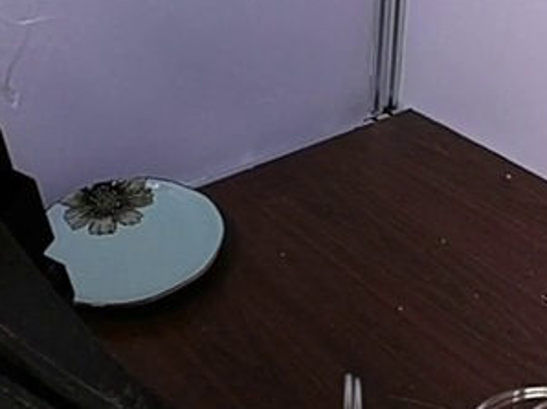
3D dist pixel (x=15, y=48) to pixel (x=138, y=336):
31.1 cm.
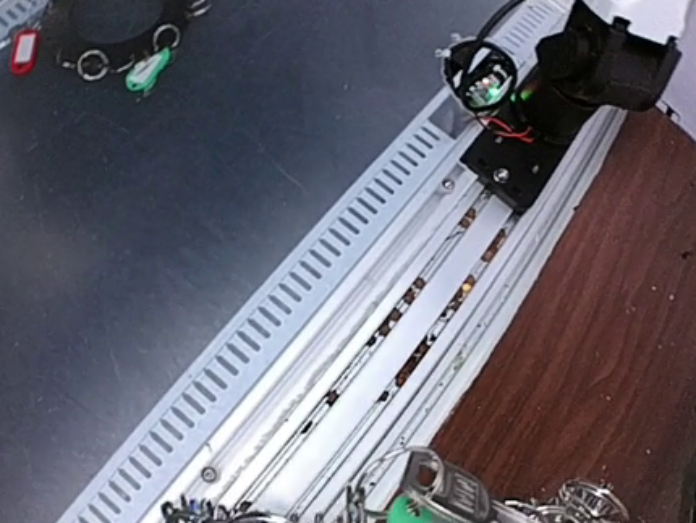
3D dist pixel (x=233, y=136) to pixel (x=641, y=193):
37.3 cm.
